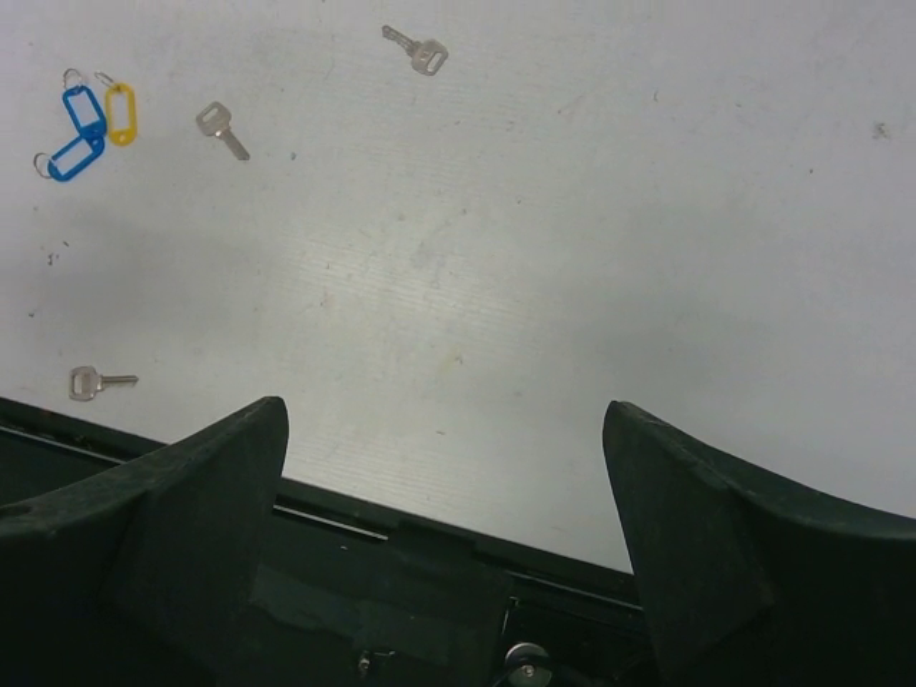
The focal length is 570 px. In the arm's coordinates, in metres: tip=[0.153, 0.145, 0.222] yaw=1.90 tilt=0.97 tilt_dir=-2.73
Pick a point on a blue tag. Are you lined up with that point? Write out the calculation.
Blue tag: at (80, 103)
Where the gripper would land if lowered vertically: (490, 403)
Offset right in the image ≈ -0.312 m
Offset up in the image ≈ 0.226 m
Image right, in the arm's axes = (cos(yaw), sin(yaw)) = (cos(1.90), sin(1.90)) = (-0.323, 0.946)
Image up, in the arm's axes = (-sin(yaw), cos(yaw)) = (-0.946, -0.323)
Move = offset right × image right + offset up × image up = -0.312 × (-0.323, 0.946) + 0.226 × (-0.946, -0.323) = (-0.113, -0.368) m
Goal = tip + move = (0.153, 0.145) + (-0.113, -0.368) = (0.040, -0.223) m
Distance to move = √((-0.113)² + (-0.368)²) = 0.385 m
Lined up (within 0.02 m)? 0.385 ≥ 0.02, so no
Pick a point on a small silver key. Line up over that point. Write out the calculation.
Small silver key: at (88, 382)
Where the gripper would land if lowered vertically: (490, 403)
Offset right in the image ≈ -0.291 m
Offset up in the image ≈ 0.013 m
Image right, in the arm's axes = (cos(yaw), sin(yaw)) = (cos(1.90), sin(1.90)) = (-0.323, 0.946)
Image up, in the arm's axes = (-sin(yaw), cos(yaw)) = (-0.946, -0.323)
Move = offset right × image right + offset up × image up = -0.291 × (-0.323, 0.946) + 0.013 × (-0.946, -0.323) = (0.082, -0.279) m
Goal = tip + move = (0.153, 0.145) + (0.082, -0.279) = (0.235, -0.134) m
Distance to move = √(0.082² + (-0.279)²) = 0.291 m
Lined up to begin with (within 0.02 m)? 0.291 ≥ 0.02, so no
